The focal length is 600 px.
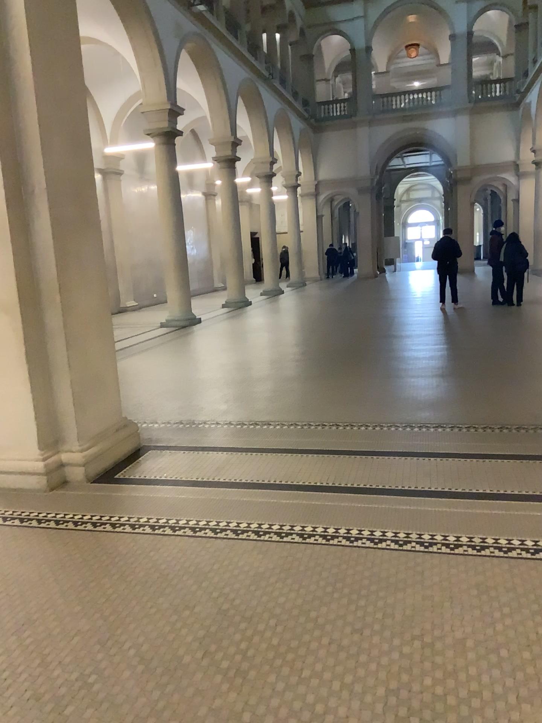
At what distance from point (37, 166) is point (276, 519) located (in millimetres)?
2772

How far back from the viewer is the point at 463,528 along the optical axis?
125 inches

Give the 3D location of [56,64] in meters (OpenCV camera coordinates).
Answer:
(-1.44, -1.94, 4.03)

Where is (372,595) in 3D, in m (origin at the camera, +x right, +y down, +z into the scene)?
(0.45, 1.06, 2.63)

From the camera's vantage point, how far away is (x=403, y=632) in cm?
237

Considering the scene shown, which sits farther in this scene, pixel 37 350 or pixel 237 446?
pixel 237 446

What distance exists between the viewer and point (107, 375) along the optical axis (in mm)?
4766

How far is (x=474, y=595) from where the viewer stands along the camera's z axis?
257cm

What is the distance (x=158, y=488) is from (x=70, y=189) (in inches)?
85.2

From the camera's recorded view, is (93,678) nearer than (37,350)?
Yes

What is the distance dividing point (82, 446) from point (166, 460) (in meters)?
0.63

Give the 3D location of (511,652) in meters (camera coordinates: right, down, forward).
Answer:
(0.89, 1.11, 2.22)

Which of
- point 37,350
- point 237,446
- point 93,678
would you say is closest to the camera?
point 93,678

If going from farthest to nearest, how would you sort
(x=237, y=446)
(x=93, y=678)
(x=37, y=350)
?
1. (x=237, y=446)
2. (x=37, y=350)
3. (x=93, y=678)

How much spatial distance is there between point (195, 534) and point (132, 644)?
3.16 feet

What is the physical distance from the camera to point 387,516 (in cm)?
338

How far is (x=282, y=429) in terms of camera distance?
498 cm

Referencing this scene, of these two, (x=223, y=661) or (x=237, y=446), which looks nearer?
(x=223, y=661)

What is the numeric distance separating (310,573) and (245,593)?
336 millimetres

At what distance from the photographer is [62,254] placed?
13.6 ft

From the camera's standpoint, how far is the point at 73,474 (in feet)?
13.9

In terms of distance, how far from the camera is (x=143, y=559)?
10.1 ft

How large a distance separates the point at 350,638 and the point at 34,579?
1595mm
